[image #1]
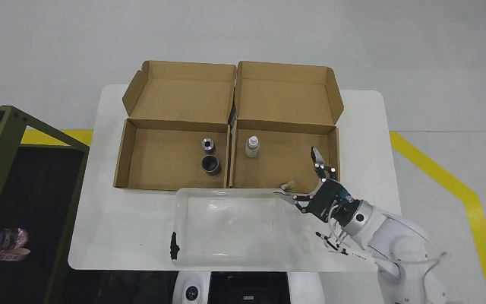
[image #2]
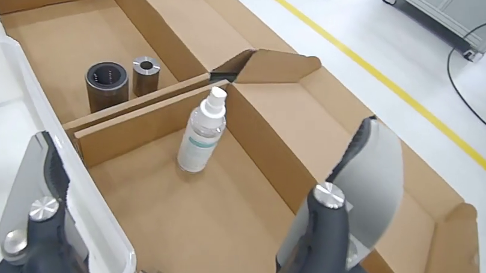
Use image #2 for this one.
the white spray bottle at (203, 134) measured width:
4 centimeters
